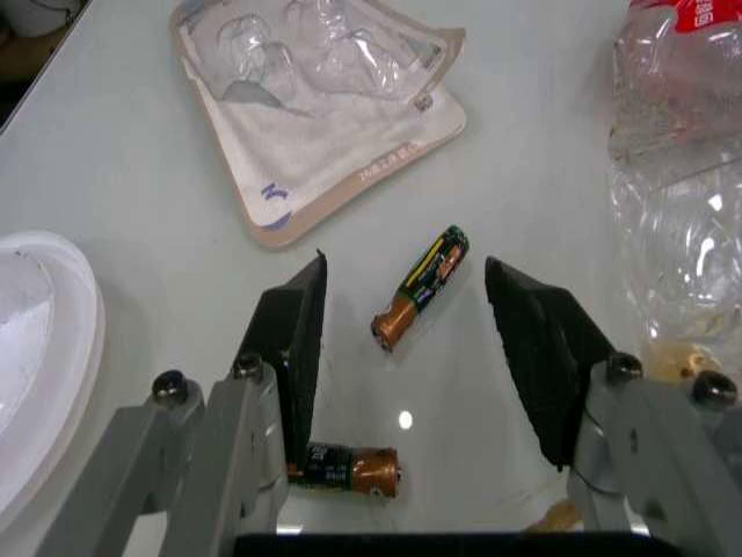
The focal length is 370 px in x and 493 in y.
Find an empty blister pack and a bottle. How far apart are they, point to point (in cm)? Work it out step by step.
Empty blister pack: pixel (319, 110), depth ≈ 18.1 cm
Bottle: pixel (683, 174), depth ≈ 13.8 cm
Offset in the image plane ≈ 14.5 cm
Depth offset = 18.1 − 13.8 = 4.3 cm
Straight-line distance = √(offset in the image plane² + depth offset²) = √(14.5² + 4.3²) = 15.1 cm
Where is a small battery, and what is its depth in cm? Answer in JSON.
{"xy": [419, 289], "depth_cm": 12.8}
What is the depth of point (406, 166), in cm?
16.2
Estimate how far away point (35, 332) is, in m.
0.14
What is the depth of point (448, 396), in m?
0.12
